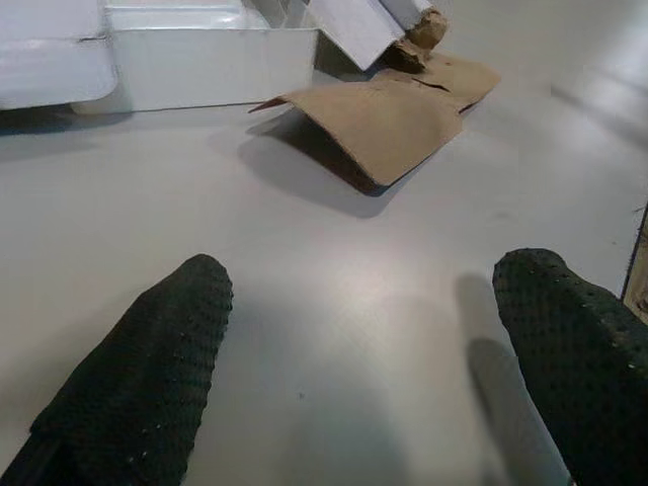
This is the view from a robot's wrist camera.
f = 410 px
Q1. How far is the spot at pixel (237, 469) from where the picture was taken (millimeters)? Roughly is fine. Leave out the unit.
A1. 78

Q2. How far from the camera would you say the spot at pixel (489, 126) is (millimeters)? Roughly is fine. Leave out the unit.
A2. 189

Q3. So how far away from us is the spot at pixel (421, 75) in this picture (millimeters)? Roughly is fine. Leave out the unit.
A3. 215

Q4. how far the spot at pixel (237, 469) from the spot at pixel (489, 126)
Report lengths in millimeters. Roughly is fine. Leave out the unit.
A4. 174

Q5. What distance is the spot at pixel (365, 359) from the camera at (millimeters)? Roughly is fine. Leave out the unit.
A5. 96

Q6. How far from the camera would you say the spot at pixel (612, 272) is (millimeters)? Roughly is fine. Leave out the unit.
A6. 131

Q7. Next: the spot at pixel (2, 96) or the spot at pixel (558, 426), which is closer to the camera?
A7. spot at pixel (558, 426)

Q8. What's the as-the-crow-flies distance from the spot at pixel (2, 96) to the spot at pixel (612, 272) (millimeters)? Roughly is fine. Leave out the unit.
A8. 198

